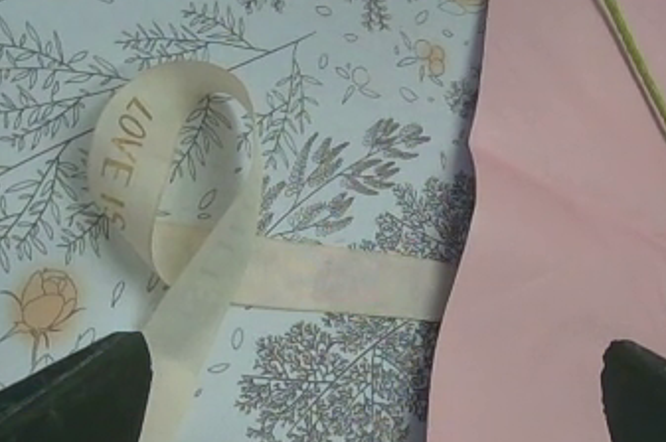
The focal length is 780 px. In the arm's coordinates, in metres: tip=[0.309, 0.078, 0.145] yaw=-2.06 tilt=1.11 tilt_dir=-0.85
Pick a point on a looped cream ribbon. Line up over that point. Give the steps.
Looped cream ribbon: at (218, 265)
Going straight down, the gripper lands at: (150, 353)
Gap right in the image ~ 0.018 m
Gap up in the image ~ 0.029 m
Image right, in the arm's axes = (cos(yaw), sin(yaw)) = (cos(-2.06), sin(-2.06)) = (-0.470, -0.883)
Image up, in the arm's axes = (-sin(yaw), cos(yaw)) = (0.883, -0.470)
Move = gap right * image right + gap up * image up = 0.018 * (-0.470, -0.883) + 0.029 * (0.883, -0.470) = (0.017, -0.030) m
New position = tip + move = (0.309, 0.078) + (0.017, -0.030) = (0.326, 0.048) m
Length of the move = sqrt(0.017**2 + (-0.030)**2) = 0.034 m
Lined up already (within 0.02 m)? 0.034 >= 0.02, so no
